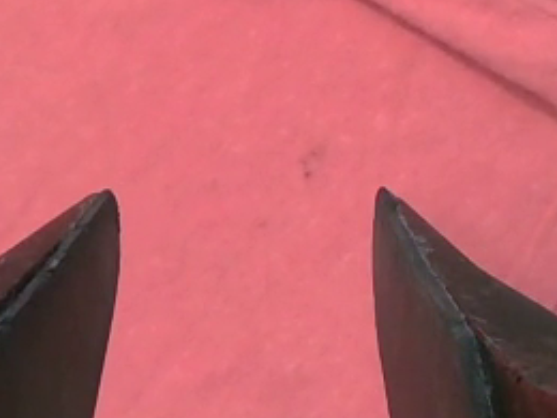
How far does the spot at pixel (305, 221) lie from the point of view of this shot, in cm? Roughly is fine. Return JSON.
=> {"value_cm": 32}
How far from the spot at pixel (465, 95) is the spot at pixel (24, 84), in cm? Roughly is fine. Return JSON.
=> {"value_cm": 17}
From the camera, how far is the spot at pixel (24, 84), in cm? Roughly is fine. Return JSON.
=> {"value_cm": 32}
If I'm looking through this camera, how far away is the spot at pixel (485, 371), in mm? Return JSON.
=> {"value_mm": 78}
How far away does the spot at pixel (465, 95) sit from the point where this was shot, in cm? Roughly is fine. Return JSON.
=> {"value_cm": 32}
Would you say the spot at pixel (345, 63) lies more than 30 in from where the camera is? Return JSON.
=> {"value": false}
